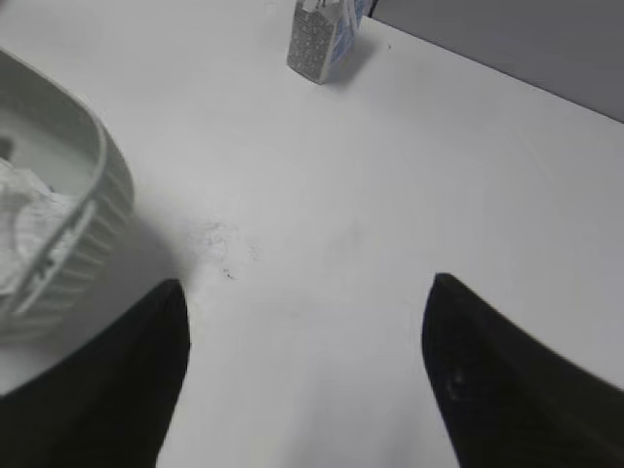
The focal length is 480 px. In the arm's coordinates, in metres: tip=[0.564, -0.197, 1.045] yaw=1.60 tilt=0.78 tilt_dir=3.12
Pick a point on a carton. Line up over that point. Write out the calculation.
Carton: at (322, 40)
Where the gripper would land: (287, 366)
Gap right in the image ≈ 0.025 m
Gap up in the image ≈ 0.251 m
Image right, in the arm's axes = (cos(yaw), sin(yaw)) = (cos(1.60), sin(1.60)) = (-0.029, 1.000)
Image up, in the arm's axes = (-sin(yaw), cos(yaw)) = (-1.000, -0.029)
Move = gap right × image right + gap up × image up = 0.025 × (-0.029, 1.000) + 0.251 × (-1.000, -0.029) = (-0.252, 0.018) m
Target = tip + move = (0.564, -0.197) + (-0.252, 0.018) = (0.312, -0.179) m
Length of the move = √((-0.252)² + 0.018²) = 0.253 m
Lined up to begin with (within 0.02 m)? 0.253 ≥ 0.02, so no
